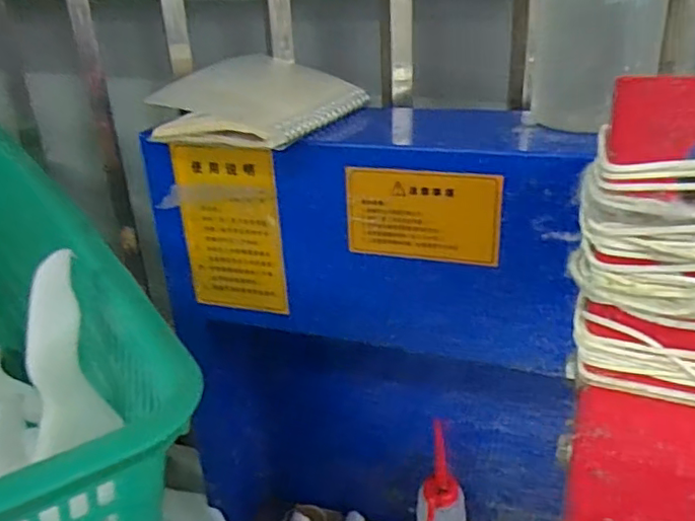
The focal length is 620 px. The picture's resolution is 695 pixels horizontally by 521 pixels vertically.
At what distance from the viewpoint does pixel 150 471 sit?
329 mm

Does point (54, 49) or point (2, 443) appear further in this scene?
point (54, 49)

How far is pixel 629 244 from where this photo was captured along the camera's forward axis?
0.171 meters

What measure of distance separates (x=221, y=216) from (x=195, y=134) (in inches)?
2.69

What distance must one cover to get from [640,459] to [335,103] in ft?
1.089

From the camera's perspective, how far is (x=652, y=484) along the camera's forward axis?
200 millimetres

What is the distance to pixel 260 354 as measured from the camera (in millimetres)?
724

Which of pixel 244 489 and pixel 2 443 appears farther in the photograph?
pixel 244 489

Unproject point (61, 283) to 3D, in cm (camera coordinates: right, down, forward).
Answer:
(-17.8, 1.4, 38.6)

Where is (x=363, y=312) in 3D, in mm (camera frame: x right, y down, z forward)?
(12, 38, 449)

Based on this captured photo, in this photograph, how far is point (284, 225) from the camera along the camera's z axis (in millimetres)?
437

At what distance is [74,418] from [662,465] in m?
0.342

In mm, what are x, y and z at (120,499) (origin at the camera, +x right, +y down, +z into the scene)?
(-119, 125, 323)

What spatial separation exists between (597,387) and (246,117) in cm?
29.1

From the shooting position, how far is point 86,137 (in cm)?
75.7

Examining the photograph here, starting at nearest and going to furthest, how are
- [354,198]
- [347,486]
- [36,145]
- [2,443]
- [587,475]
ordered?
1. [587,475]
2. [354,198]
3. [2,443]
4. [36,145]
5. [347,486]

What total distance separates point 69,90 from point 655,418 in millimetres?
722

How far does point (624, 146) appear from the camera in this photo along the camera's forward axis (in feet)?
0.539

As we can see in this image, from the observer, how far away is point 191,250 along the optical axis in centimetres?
47.5

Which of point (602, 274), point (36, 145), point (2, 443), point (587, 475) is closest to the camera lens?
point (602, 274)

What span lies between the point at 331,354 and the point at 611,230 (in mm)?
609

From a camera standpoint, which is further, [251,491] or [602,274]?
[251,491]

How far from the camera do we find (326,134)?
43.2 centimetres
